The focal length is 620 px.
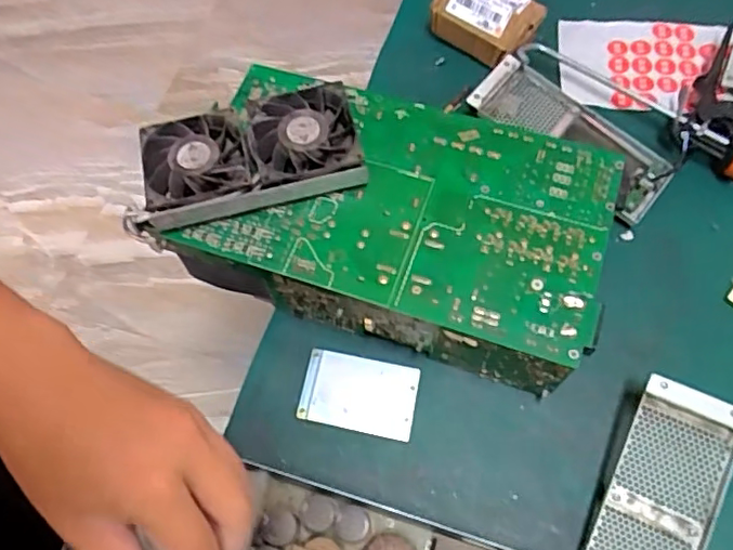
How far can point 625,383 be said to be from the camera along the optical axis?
60.7 cm

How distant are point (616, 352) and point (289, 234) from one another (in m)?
0.340

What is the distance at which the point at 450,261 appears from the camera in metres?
0.539

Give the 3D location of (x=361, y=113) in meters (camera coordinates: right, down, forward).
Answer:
(-0.005, -0.159, 0.612)

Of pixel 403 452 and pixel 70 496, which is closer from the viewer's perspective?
pixel 70 496

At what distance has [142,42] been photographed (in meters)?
1.773

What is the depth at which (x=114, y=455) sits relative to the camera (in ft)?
0.871

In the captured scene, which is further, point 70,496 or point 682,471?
point 682,471

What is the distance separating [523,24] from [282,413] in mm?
508

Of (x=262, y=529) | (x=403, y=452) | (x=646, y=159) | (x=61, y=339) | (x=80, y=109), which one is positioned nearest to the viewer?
(x=61, y=339)

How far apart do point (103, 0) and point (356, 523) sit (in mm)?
1888

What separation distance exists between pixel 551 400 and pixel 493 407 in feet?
0.185

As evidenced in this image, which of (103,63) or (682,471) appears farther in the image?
(103,63)

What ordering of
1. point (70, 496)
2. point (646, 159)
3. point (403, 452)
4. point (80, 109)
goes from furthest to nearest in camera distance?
point (80, 109)
point (646, 159)
point (403, 452)
point (70, 496)

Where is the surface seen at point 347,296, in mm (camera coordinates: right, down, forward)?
(-17, 18, 534)

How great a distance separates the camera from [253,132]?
0.567 metres

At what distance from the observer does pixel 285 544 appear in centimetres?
52.8

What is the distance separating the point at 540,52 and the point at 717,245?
0.293 meters

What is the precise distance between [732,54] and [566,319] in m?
0.450

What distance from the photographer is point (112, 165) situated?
5.336 feet

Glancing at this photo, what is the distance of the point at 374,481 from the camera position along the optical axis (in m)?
0.578

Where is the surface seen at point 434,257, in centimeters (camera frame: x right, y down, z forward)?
(5.9, -1.5, 54.3)

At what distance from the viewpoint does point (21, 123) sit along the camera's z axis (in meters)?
1.748
